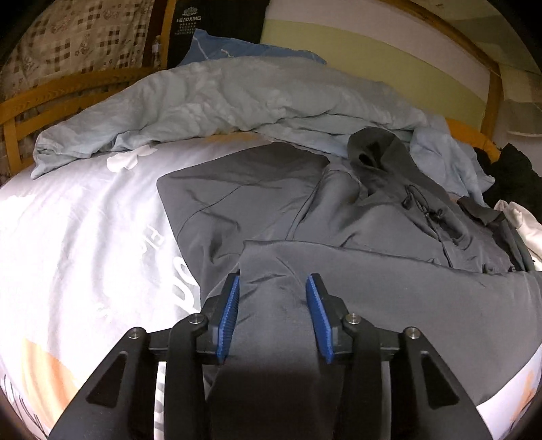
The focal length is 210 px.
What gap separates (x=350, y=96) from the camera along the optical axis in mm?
538

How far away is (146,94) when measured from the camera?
0.42 meters

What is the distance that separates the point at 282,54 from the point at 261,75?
1.264 feet

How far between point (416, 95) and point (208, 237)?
124.9 centimetres

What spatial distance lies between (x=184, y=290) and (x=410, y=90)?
1.27 meters

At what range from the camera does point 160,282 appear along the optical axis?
0.435 ft

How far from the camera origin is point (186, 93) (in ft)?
1.56

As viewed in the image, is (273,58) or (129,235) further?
(273,58)

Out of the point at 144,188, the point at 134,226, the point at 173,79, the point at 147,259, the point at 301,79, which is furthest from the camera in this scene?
the point at 301,79

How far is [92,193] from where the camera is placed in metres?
0.21

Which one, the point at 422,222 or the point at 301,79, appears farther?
the point at 301,79

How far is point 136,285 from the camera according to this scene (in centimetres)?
12.5

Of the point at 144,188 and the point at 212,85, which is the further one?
the point at 212,85

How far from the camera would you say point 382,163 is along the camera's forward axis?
1.333 ft

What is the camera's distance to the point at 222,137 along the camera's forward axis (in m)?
0.48

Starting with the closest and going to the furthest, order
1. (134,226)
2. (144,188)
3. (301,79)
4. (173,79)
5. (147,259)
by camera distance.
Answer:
(147,259) → (134,226) → (144,188) → (173,79) → (301,79)

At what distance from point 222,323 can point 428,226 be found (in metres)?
0.32

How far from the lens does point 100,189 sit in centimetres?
21.5

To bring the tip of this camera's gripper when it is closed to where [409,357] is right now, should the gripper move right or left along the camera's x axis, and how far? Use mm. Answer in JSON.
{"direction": "right", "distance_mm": 50}

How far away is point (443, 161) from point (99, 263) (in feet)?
2.68

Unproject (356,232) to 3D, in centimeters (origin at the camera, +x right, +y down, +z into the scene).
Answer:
(8.4, 0.6, 19.0)

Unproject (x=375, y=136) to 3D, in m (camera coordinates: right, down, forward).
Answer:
(0.261, -0.220, 0.431)

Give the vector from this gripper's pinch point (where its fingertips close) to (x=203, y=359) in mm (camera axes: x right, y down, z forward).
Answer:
(-23, 13, -70)

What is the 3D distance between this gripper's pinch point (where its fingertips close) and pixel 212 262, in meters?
0.04

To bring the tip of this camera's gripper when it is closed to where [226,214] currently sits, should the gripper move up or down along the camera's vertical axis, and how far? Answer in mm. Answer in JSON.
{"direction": "up", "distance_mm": 45}

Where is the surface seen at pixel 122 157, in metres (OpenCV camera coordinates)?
(-0.290, -0.136, 0.318)

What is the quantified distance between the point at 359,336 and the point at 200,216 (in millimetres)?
153
